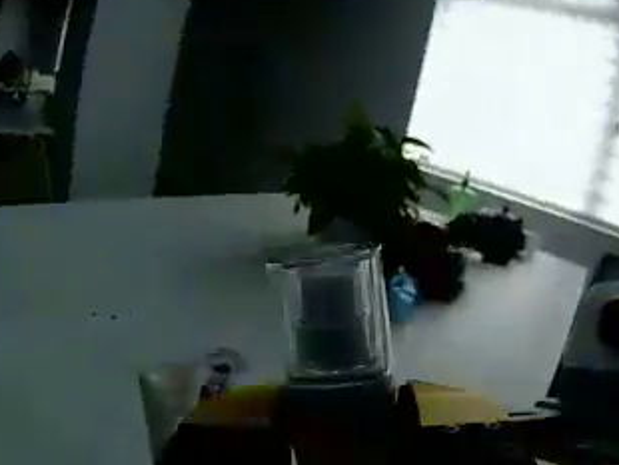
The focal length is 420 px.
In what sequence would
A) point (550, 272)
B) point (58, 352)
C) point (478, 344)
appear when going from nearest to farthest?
point (58, 352)
point (478, 344)
point (550, 272)

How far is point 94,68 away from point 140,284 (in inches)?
85.82

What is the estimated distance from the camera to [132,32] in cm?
238.2

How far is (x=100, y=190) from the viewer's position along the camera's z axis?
2.685 metres

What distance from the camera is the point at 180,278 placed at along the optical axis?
0.831 meters

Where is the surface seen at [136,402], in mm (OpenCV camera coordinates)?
(-220, 217, 476)

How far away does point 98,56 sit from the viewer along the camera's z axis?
90.10 inches

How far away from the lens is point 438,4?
2.192 metres

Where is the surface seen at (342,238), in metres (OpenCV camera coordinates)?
(0.082, 0.015, 1.046)

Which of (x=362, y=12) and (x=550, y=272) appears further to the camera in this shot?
(x=362, y=12)

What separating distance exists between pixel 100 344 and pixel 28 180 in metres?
2.488

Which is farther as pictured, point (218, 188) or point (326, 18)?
point (218, 188)

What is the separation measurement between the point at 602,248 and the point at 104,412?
2.231m

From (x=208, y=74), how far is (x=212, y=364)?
341.7 centimetres

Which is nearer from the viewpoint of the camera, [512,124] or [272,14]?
[512,124]

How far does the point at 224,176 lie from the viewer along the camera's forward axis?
11.104 ft

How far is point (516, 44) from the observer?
1.963 meters

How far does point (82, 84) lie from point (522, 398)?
273.5 cm

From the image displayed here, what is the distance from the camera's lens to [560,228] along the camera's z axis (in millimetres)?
1951

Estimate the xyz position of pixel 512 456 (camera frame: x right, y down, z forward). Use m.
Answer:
(0.040, 0.046, 0.069)

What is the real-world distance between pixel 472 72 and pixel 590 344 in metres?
2.336

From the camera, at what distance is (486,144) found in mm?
2182

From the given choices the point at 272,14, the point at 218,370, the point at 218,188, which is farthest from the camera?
the point at 218,188
